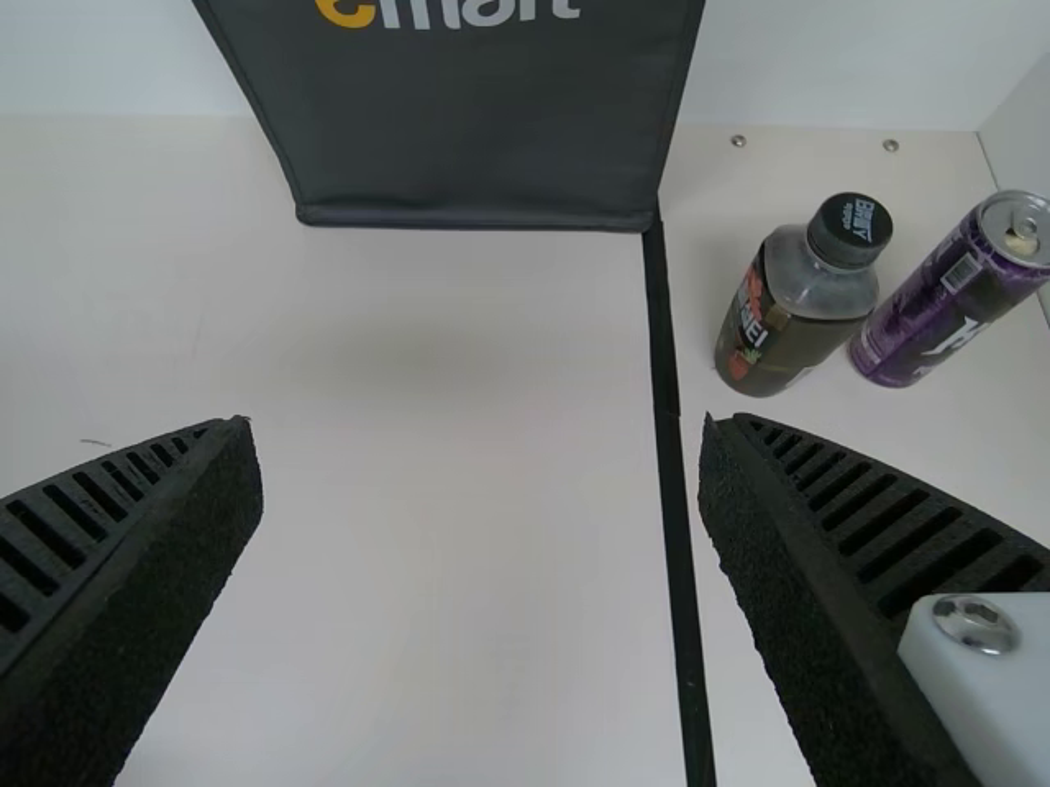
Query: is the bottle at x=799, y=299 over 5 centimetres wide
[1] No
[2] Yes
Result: [2] Yes
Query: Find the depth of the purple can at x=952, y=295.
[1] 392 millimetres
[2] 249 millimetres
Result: [1] 392 millimetres
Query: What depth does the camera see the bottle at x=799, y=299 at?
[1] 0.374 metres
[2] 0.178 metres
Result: [1] 0.374 metres
